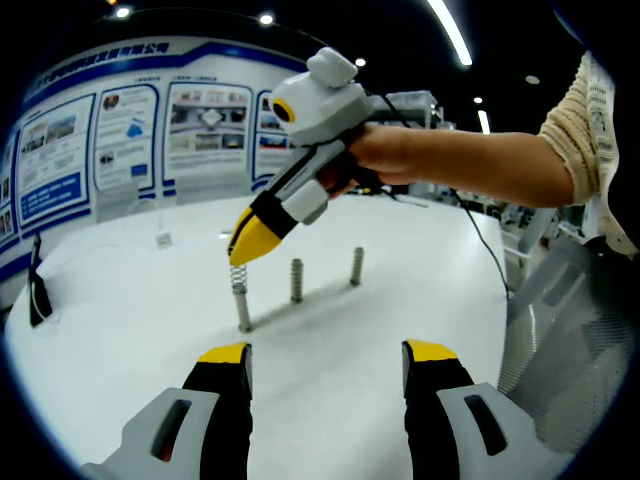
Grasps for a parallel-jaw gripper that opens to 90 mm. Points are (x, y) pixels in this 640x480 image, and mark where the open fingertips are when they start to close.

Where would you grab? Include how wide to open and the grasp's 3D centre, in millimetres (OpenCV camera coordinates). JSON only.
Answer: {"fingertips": [[226, 310], [259, 306]], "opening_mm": 36, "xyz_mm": [-83, 66, 202]}

